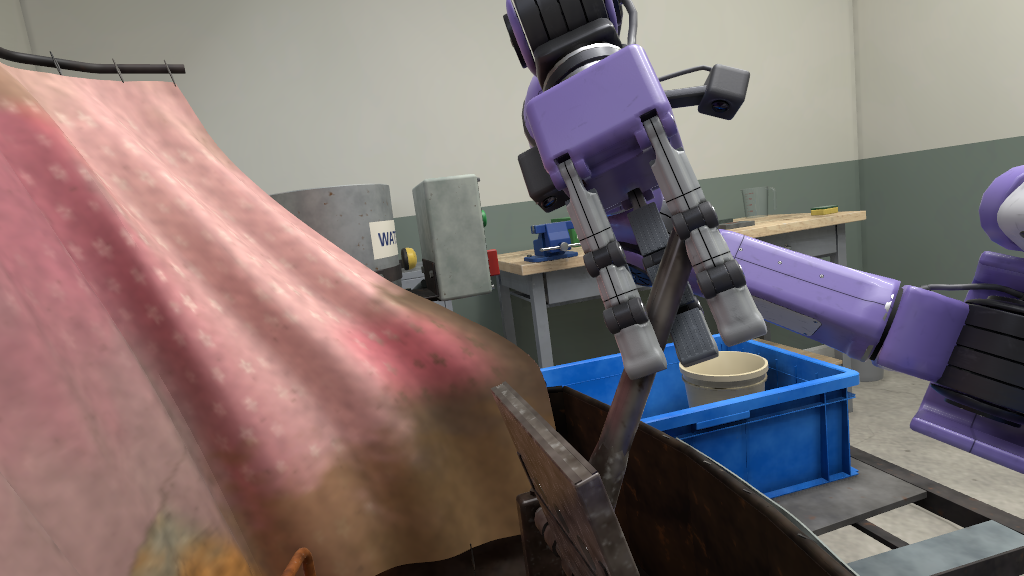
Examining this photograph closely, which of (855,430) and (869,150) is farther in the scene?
(869,150)

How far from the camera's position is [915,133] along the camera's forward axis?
2659 mm

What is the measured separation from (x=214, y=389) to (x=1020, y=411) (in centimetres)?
71.0

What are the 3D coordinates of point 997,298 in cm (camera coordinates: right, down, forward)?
(46.7, 1.0, 51.7)

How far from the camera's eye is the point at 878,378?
2.681 meters

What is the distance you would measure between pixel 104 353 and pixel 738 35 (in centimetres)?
300.0

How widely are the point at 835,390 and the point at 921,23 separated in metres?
2.561

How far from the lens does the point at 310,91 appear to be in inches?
85.22

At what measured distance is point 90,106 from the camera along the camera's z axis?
0.517m

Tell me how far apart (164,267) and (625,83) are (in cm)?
42.1

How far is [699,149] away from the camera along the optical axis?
2.689 metres

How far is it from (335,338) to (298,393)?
62mm

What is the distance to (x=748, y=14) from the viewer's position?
2.692 m

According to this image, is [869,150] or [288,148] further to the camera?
[869,150]

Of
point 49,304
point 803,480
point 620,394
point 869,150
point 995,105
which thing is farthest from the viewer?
point 869,150

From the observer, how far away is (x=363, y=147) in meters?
2.242

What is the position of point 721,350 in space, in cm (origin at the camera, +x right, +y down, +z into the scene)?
(49.7, 14.8, 127.6)

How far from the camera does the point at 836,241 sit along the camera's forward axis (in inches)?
89.20

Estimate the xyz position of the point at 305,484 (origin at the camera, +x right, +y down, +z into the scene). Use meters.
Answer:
(-0.187, 0.178, 0.488)

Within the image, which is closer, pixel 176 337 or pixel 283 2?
pixel 176 337

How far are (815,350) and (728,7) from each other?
1877mm

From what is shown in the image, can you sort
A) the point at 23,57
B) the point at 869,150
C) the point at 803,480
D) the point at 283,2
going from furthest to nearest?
the point at 869,150 > the point at 283,2 > the point at 803,480 > the point at 23,57

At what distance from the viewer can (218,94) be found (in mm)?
2075
